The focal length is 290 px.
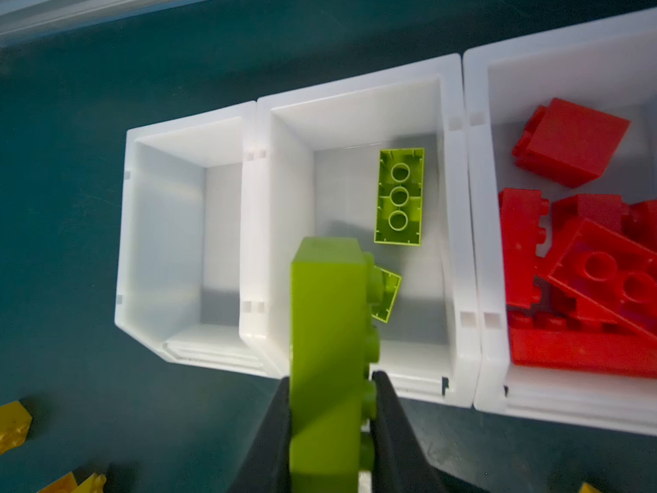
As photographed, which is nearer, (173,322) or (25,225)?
(173,322)

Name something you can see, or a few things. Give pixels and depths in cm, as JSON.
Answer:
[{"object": "green brick", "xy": [325, 326], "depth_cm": 7.3}]

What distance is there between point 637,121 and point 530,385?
16.0cm

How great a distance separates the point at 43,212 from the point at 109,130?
0.152 m

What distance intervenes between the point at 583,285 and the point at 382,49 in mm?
209

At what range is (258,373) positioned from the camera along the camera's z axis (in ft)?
0.727

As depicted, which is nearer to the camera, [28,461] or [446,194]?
[446,194]

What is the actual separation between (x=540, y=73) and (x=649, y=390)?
0.501ft

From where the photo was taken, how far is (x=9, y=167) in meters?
0.411

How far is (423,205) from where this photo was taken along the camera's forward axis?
216 millimetres

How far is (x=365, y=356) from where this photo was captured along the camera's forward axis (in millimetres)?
76

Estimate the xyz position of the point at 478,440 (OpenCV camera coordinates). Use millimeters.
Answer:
(101, 122, 204)

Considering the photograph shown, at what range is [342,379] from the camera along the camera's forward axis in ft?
0.246

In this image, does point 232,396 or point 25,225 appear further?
point 25,225

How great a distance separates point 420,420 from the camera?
216 millimetres

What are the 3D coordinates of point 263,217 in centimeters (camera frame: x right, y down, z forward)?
(-4.0, -1.7, 17.6)

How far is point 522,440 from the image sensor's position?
19.6 cm

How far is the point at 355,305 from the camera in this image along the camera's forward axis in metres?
0.073
